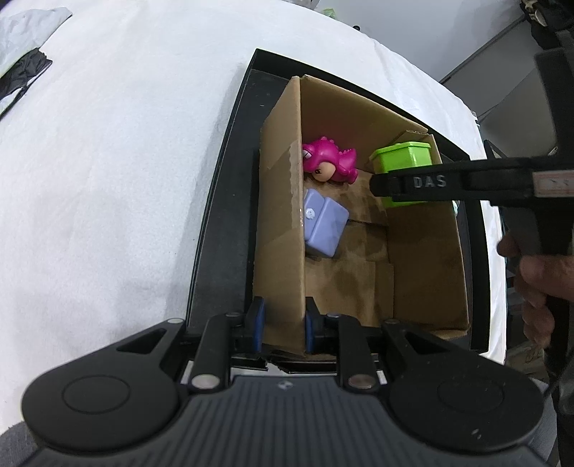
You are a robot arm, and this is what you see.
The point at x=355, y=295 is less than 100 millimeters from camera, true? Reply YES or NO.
NO

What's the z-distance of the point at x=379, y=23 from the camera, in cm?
102.0 centimeters

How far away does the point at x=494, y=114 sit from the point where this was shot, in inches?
21.7 inches

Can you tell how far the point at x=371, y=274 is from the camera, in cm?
25.7 centimeters

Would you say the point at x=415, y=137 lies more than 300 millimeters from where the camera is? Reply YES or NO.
NO

